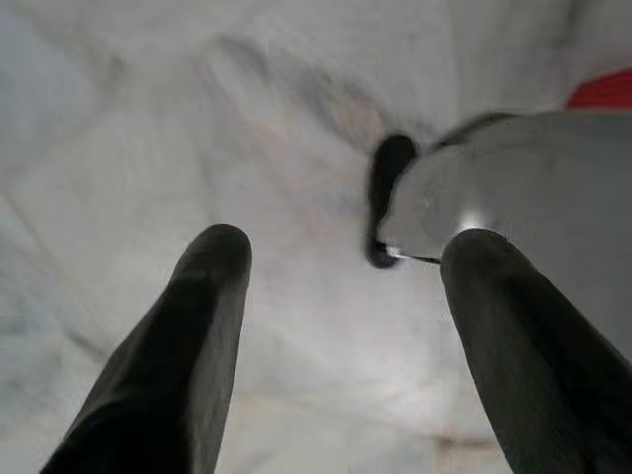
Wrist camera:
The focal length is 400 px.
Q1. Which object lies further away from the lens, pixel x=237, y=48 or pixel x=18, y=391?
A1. Pixel x=18, y=391.

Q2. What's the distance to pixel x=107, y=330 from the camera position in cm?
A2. 64.3 centimetres.

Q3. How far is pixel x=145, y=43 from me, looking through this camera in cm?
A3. 54.5 centimetres.

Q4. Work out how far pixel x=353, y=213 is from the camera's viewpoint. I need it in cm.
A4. 59.1 centimetres.

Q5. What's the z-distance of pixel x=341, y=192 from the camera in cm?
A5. 58.4 centimetres.

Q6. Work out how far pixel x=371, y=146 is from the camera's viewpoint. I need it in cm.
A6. 56.9 centimetres.

